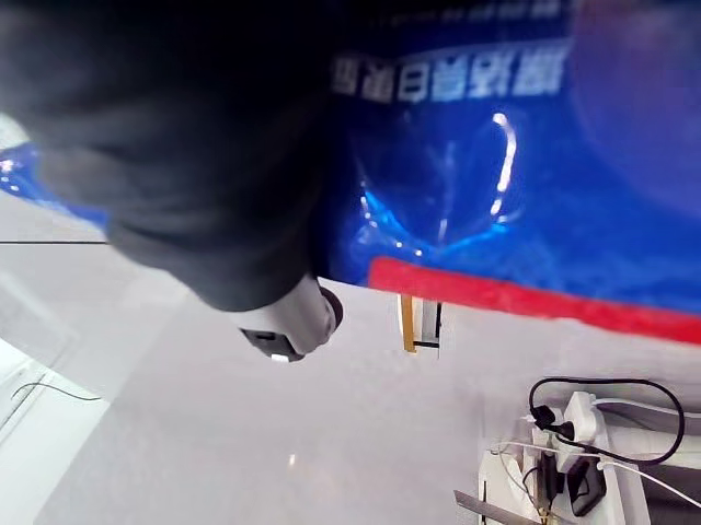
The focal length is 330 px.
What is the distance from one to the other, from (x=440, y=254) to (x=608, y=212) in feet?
0.10

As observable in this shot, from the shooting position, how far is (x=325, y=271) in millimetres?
91

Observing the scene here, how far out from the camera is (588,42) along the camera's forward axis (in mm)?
51

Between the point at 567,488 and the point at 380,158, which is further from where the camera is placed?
the point at 567,488

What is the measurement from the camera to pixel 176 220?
0.194 ft

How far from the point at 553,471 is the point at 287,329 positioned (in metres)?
1.00

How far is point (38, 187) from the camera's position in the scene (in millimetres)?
102

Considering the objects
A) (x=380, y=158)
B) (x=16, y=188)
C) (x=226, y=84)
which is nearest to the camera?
(x=226, y=84)

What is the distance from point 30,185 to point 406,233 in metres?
0.12

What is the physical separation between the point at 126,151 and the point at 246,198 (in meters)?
0.02

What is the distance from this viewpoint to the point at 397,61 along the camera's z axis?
2.38 inches

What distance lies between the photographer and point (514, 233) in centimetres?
7.0

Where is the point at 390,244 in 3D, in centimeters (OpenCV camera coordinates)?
(1.2, -0.7, 8.0)

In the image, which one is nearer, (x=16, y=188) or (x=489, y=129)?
(x=489, y=129)

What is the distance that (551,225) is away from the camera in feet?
0.22

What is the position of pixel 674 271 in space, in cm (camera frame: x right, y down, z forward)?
(6.3, 0.0, 6.2)

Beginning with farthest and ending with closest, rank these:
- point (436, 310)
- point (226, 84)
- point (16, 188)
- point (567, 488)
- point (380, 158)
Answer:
point (567, 488) → point (436, 310) → point (16, 188) → point (380, 158) → point (226, 84)

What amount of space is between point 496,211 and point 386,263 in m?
0.03

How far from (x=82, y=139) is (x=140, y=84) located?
1.4cm

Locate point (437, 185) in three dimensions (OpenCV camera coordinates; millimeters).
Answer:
(20, -19, 70)

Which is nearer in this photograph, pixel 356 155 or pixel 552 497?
pixel 356 155

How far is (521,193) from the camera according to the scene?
6.6cm

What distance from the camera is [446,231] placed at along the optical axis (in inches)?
2.91
